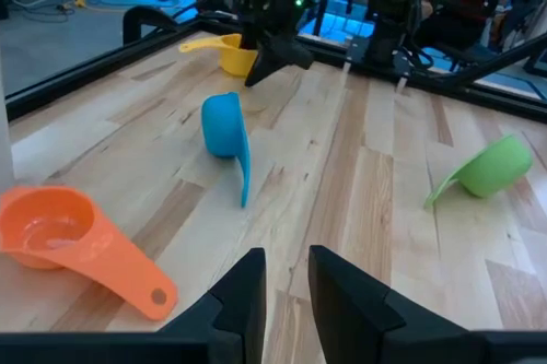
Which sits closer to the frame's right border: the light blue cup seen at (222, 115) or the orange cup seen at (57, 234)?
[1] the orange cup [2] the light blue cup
[2]
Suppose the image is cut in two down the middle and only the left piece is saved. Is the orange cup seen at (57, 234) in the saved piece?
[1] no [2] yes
[2]
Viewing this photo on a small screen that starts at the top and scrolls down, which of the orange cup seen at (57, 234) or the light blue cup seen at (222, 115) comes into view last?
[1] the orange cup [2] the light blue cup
[1]
